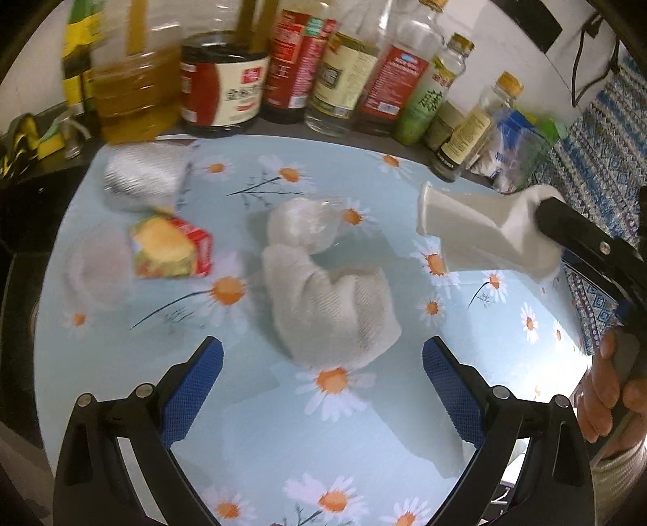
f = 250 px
How far back from the lens is the point at <274, 66>?
A. 18 in B. 39 in C. 85 in D. 8 in
D
Estimate depth: the point at <129, 289>.
A. 12 in B. 25 in C. 52 in D. 6 in
D
How much distance separates the camera from the point at <384, 410>?
A. 6 in B. 4 in
A
Find the depth of the point at <284, 233>.
A. 6 in B. 4 in C. 11 in
A
is the point at <170, 160> closer than 9.3 in to the camera
A. No B. Yes
B
For this photo, is the point at <162, 338> or the point at <419, 328> closer to the camera?
A. the point at <419, 328> B. the point at <162, 338>
B
